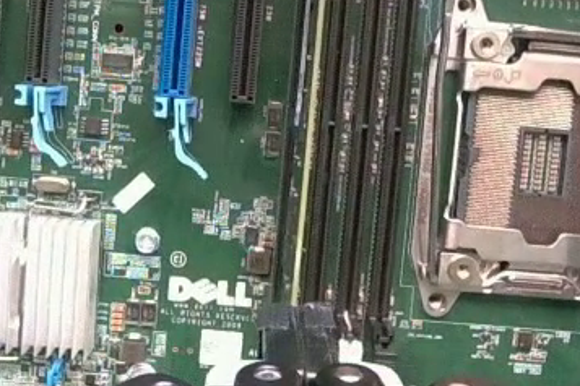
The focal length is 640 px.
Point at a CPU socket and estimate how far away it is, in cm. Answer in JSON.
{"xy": [541, 214], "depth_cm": 19.9}
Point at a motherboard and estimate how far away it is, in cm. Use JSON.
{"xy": [322, 112], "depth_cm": 19.8}
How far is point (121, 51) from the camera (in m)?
0.20
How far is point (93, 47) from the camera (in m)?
0.20
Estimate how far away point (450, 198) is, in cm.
19.7
